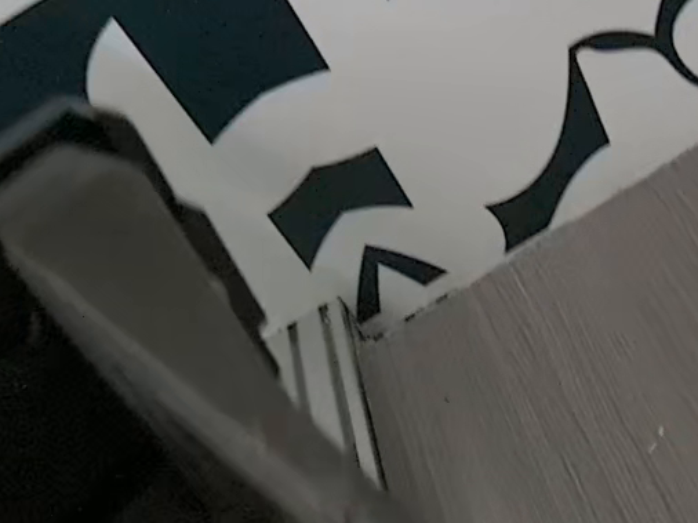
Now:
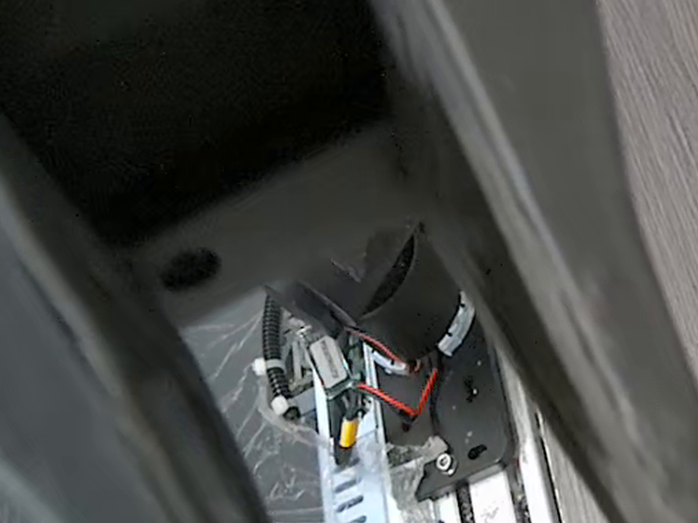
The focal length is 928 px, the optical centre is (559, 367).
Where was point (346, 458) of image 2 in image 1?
out of view
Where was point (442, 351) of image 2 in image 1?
out of view
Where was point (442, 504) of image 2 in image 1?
out of view
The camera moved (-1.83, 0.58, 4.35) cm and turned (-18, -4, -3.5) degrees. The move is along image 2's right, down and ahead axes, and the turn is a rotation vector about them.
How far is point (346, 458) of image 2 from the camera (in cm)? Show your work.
In image 1: out of view, so can't triangulate
Depth ≈ 50.4 cm
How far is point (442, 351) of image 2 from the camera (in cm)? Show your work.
In image 1: out of view, so can't triangulate
Depth ≈ 49.6 cm
